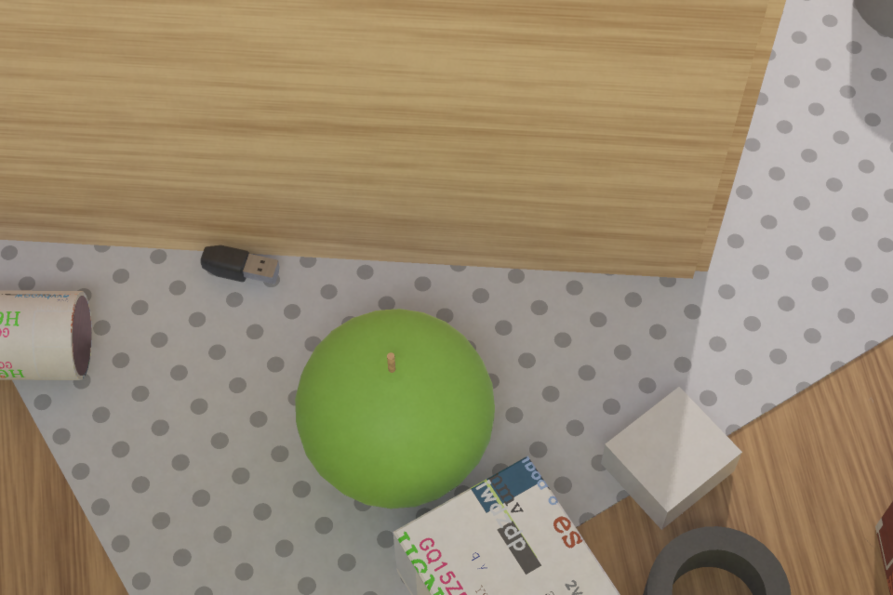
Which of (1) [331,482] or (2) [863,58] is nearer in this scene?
(1) [331,482]

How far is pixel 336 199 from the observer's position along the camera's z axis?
58.9 centimetres

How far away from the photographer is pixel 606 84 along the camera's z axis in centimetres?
51.4

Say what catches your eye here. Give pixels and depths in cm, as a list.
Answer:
- block [670, 457]: 57.0 cm

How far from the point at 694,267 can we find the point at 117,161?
0.219m

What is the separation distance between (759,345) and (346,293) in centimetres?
15.9

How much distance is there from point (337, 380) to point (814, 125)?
9.49 inches

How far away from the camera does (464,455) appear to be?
0.545m

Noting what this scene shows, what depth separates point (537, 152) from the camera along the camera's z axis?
0.553 metres

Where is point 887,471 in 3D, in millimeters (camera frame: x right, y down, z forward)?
(161, 64, 589)

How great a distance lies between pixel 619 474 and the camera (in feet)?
1.900

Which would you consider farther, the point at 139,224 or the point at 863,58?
the point at 863,58

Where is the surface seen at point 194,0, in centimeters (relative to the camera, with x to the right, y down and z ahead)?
(-7.6, -9.0, 49.0)

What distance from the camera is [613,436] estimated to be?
1.950 ft

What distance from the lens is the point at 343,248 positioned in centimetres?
62.2

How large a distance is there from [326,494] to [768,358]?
17.4 cm

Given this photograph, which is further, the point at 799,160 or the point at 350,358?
the point at 799,160

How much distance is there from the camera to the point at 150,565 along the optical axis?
0.572 meters
